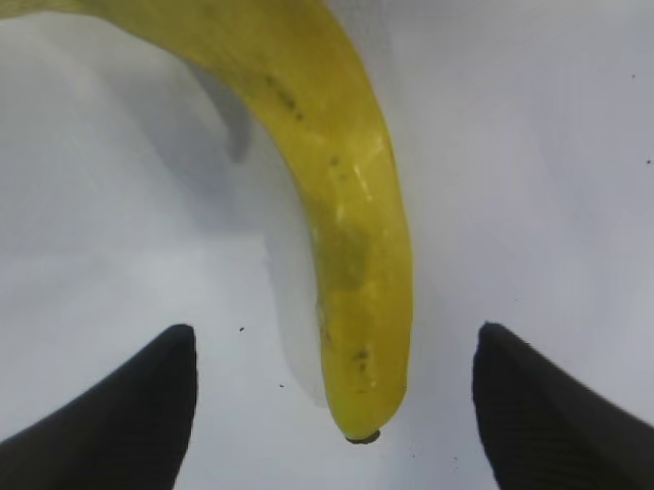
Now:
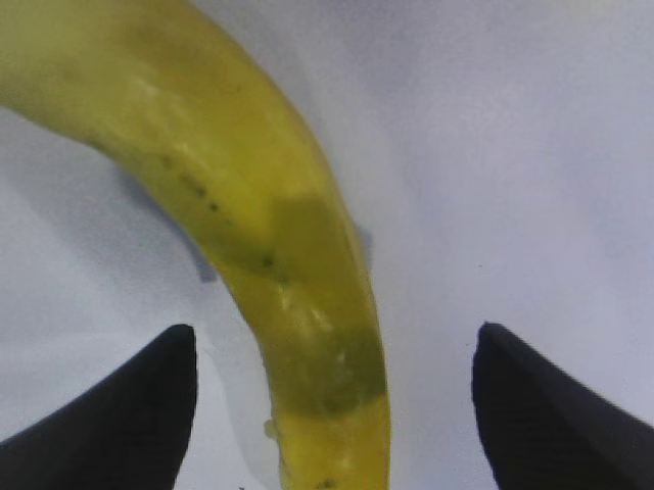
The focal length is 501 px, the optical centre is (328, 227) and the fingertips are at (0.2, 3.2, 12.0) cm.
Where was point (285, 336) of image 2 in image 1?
[336, 221]
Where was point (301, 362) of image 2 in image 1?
[349, 246]
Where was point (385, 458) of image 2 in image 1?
[407, 339]
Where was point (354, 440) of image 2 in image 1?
[385, 313]
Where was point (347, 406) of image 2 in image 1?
[382, 284]
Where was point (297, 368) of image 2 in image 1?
[345, 252]
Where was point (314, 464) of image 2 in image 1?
[352, 336]
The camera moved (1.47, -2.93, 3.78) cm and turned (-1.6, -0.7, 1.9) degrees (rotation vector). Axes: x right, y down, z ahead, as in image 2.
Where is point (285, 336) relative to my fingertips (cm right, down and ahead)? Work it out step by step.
Same point in image 1: (336, 221)
Lens distortion: small
Without the rotation = (336, 221) rotated by (1.6, 0.7, -1.9) degrees = (342, 207)
Shift in y = 207 − 336 = -129 px
Pixels from centre = 207 − 227 = -20 px
Depth = (focal length × move down − pixels from centre × move ahead) / shift = (501 × (-2.93) − (-20) × 3.78) / (-129) = (-1467.93 − (-75.6)) / (-129) = -1392.33 / (-129) = 10.8 cm
Right of the camera = (x − centre x) × depth / focal length = (285 − 328) × 10.8 / 501 = -0.9 cm
Down from the camera = (y − centre y) × depth / focal length = (336 − 227) × 10.8 / 501 = 2.3 cm
Offset = (right, down, depth) − fingertips = (-0.9, 2.3, 10.8) − (0.2, 3.2, 12.0) = (-1.1, -0.9, -1.2) cm
Would the fingertips close on that exact spot? maybe
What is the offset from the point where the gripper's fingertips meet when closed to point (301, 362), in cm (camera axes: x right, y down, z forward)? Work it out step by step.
Same point in image 1: (349, 246)
Lens distortion: small
Without the rotation = (349, 246) rotated by (1.6, 0.7, -1.9) degrees = (356, 231)
Shift in y = 231 − 362 = -131 px
Pixels from centre = 231 − 227 = 4 px
Depth = (focal length × move down − pixels from centre × move ahead) / shift = (501 × (-2.93) − 4 × 3.78) / (-131) = (-1467.93 − 15.12) / (-131) = -1483.05 / (-131) = 11.3 cm
Right of the camera = (x − centre x) × depth / focal length = (301 − 328) × 11.3 / 501 = -0.6 cm
Down from the camera = (y − centre y) × depth / focal length = (362 − 227) × 11.3 / 501 = 3.0 cm
Offset = (right, down, depth) − fingertips = (-0.6, 3.0, 11.3) − (0.2, 3.2, 12.0) = (-0.8, -0.2, -0.7) cm
Would the fingertips close on that exact spot? yes
